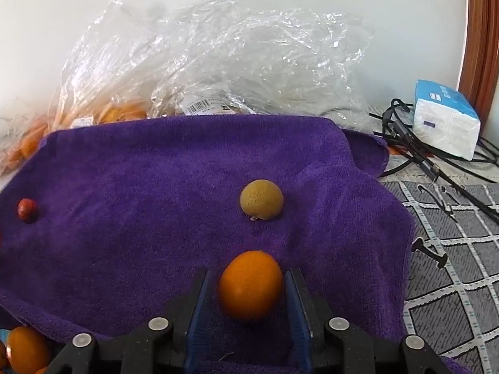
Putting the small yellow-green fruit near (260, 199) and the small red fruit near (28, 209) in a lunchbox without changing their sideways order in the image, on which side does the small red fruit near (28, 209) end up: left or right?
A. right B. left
B. left

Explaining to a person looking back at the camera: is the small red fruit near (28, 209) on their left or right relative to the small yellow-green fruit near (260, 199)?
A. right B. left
A. right

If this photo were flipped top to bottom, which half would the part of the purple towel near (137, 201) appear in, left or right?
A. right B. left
B. left

